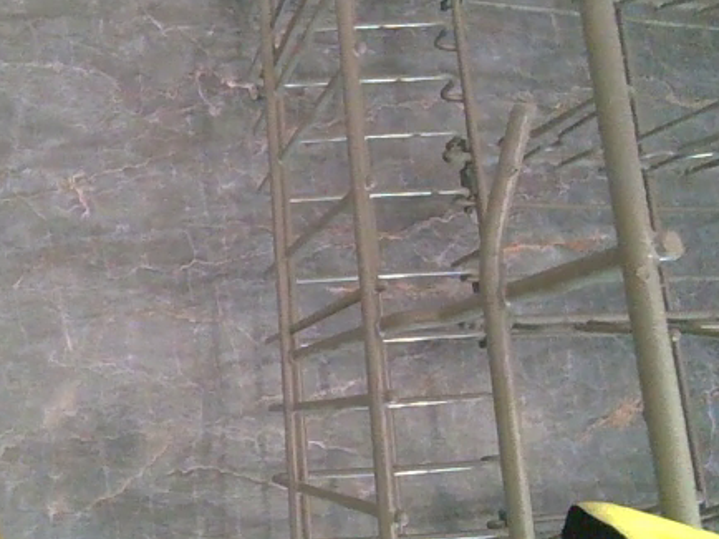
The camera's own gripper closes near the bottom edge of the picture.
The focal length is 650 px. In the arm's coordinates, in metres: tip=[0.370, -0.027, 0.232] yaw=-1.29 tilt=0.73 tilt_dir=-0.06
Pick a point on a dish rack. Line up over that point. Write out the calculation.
Dish rack: at (401, 169)
Going straight down, the gripper lands at: (143, 478)
Offset right in the image ≈ 0.136 m
Offset up in the image ≈ 0.166 m
Image right, in the arm's axes = (cos(yaw), sin(yaw)) = (cos(-1.29), sin(-1.29)) = (0.277, -0.961)
Image up, in the arm's axes = (-sin(yaw), cos(yaw)) = (0.961, 0.277)
Move = offset right · image right + offset up · image up = 0.136 · (0.277, -0.961) + 0.166 · (0.961, 0.277) = (0.197, -0.085) m
Target = tip + move = (0.370, -0.027) + (0.197, -0.085) = (0.567, -0.112) m
Length of the move = √(0.197² + (-0.085)²) = 0.215 m
Lined up before moving (within 0.02 m)? 0.215 ≥ 0.02, so no
